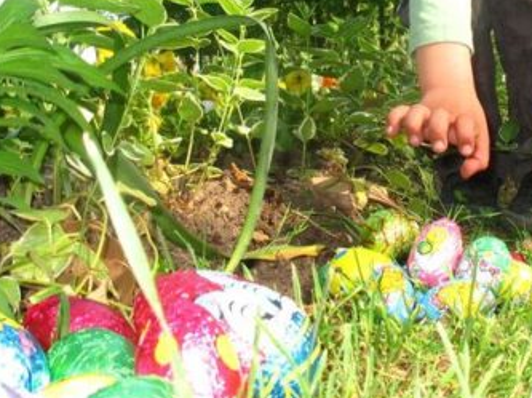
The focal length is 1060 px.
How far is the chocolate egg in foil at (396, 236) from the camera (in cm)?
92.0
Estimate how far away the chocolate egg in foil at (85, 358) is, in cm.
54.5
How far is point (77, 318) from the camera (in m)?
0.622
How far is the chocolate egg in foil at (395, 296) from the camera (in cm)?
68.8
